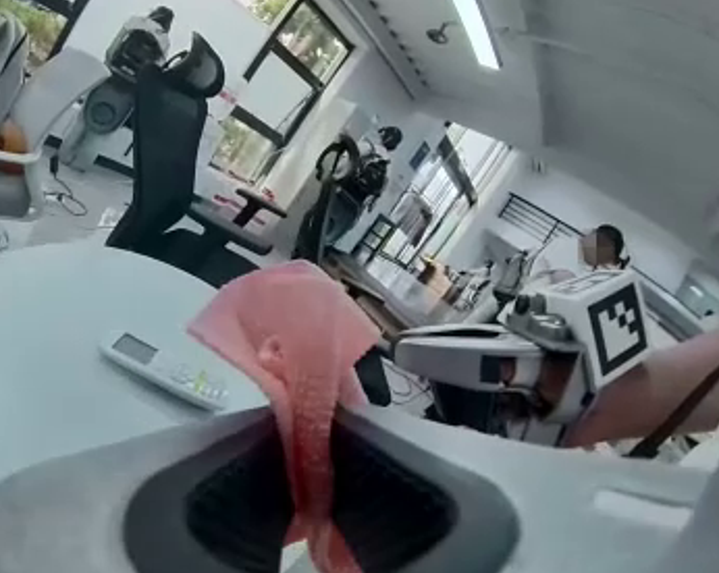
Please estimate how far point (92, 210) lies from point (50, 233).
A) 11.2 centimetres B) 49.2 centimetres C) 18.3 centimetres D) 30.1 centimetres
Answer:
B)
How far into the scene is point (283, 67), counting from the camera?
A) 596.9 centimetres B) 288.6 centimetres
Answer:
B)
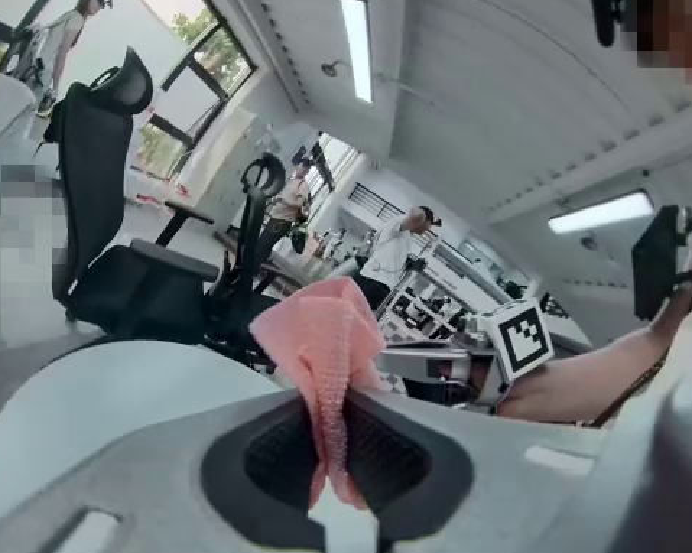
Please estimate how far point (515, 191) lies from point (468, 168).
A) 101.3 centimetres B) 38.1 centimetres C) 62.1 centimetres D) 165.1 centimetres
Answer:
C)
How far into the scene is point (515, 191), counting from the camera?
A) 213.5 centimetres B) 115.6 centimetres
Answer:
A)
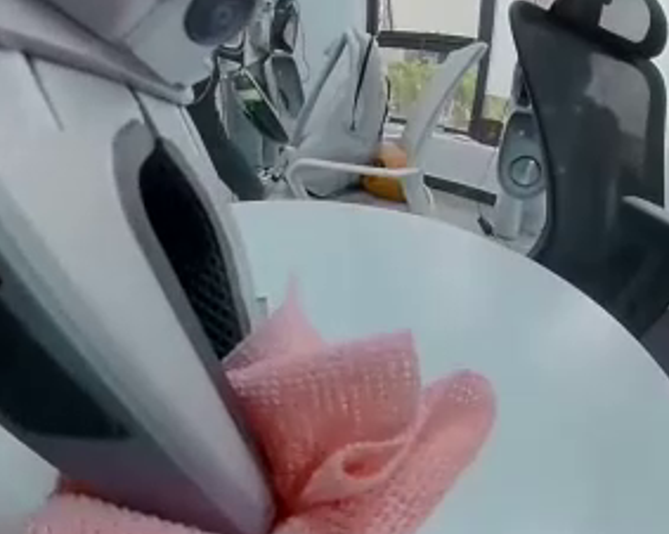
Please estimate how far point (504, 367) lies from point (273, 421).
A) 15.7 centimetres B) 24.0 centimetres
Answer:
A)
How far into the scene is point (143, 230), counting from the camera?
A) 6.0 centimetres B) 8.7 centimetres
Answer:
A)
